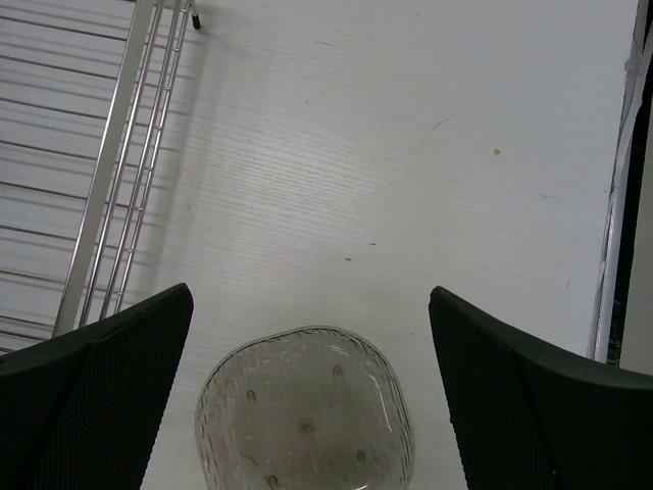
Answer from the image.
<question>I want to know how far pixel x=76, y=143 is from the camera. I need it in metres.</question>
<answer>Maybe 0.307 m.</answer>
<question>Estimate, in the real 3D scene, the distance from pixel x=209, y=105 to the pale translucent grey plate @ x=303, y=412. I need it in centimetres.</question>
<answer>~24.5 cm</answer>
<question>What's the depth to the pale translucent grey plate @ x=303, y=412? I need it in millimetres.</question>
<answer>Maybe 291 mm.</answer>
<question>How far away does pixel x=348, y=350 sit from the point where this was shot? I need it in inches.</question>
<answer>The camera is 11.6 in from pixel x=348, y=350.</answer>
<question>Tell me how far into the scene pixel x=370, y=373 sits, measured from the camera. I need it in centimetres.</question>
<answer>29.4 cm.</answer>
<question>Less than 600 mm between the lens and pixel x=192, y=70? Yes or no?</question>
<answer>yes</answer>
